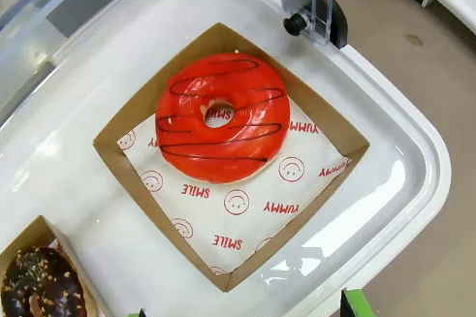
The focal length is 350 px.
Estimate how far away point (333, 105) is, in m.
0.24
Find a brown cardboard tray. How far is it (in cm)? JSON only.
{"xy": [219, 39], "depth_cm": 24.0}
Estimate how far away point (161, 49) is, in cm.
27.4
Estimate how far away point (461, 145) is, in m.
0.23
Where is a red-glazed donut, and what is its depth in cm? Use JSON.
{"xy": [226, 153], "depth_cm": 21.6}
